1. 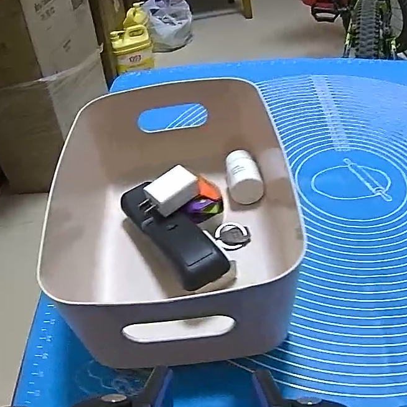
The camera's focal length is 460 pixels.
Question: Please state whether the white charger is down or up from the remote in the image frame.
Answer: Up.

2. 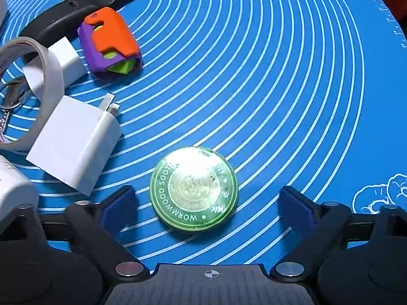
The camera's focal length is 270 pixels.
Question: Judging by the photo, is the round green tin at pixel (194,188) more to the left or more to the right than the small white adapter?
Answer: Right.

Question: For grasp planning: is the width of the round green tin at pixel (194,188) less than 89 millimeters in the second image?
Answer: Yes.

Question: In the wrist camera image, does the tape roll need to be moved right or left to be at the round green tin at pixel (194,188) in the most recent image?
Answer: Right.

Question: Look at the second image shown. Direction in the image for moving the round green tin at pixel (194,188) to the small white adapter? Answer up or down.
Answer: Up.

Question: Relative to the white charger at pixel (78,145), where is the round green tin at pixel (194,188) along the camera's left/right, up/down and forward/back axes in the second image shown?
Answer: Right: 69 millimeters; down: 23 millimeters; back: 1 millimeter.

